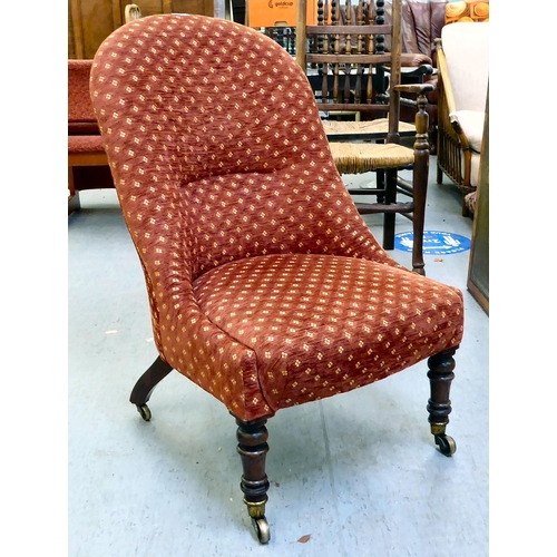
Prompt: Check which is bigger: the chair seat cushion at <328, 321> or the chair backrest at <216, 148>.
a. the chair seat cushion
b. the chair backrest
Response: b

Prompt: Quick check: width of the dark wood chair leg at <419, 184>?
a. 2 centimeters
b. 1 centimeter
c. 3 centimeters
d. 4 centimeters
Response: d

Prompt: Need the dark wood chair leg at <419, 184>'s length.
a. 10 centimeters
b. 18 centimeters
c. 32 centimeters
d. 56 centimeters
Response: d

